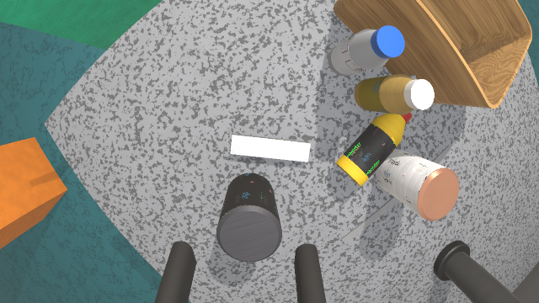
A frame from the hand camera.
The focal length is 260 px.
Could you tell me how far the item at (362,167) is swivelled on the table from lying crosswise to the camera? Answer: 48°
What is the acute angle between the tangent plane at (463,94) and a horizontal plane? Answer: 90°
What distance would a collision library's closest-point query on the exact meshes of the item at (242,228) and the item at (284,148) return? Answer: 2.5 cm
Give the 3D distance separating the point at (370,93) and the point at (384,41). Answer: 9.8 cm
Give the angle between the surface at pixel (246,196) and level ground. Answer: 90°
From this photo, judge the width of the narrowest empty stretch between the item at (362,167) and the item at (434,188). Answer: 0.7 cm
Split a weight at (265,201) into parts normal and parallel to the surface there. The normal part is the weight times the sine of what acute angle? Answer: 0°
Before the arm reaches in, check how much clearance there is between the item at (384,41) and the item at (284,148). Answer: 10.2 cm
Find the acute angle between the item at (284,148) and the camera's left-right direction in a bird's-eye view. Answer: 7°
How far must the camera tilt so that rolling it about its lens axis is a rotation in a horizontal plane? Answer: 12°
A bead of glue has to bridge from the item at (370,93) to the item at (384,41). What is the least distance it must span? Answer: 1.6 cm
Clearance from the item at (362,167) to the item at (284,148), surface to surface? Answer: 3.8 cm
